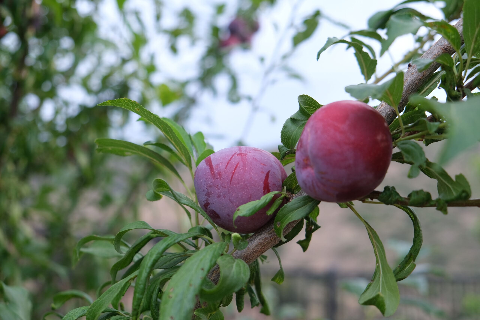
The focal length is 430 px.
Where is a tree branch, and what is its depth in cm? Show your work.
Position in the image: (389, 115)
Endpoints: (197, 307), (461, 36)
Span in the image = √((461 − 197)² + (307 − 36)²) = 378 px
Physical span ≈ 21.0 cm
Depth = focal length × physical span / span in the image = 430 × 21.0 / 378 = 23.9 cm
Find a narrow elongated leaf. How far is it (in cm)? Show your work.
Position in the image: (380, 279)
Endpoints: (359, 215), (386, 316)
Span in the image = √((386 − 359)² + (316 − 215)²) = 105 px
Physical span ≈ 5.3 cm
Depth = focal length × physical span / span in the image = 430 × 5.3 / 105 = 21.7 cm
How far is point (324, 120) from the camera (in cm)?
20.7
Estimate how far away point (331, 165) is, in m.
0.20
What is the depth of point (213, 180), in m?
0.25
